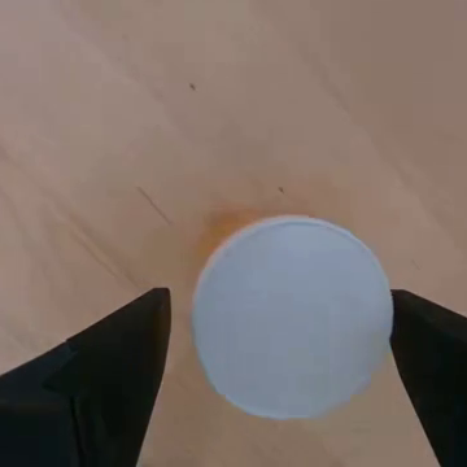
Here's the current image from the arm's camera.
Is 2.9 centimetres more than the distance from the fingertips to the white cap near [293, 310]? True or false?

true

